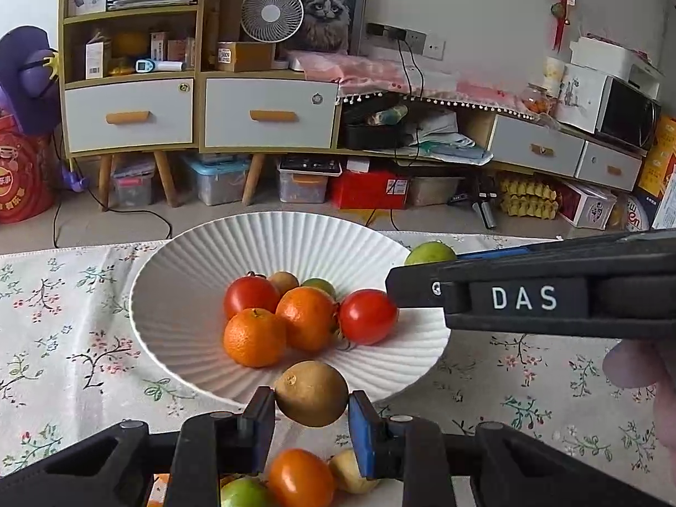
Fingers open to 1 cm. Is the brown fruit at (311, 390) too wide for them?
yes

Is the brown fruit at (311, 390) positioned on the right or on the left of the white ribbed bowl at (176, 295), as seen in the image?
right

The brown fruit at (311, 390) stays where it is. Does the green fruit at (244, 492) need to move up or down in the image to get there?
up

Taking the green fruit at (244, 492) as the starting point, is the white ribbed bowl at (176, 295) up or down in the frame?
up

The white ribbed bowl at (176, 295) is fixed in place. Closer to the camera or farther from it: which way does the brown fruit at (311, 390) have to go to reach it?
farther

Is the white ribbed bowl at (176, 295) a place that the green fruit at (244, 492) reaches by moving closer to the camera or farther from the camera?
farther

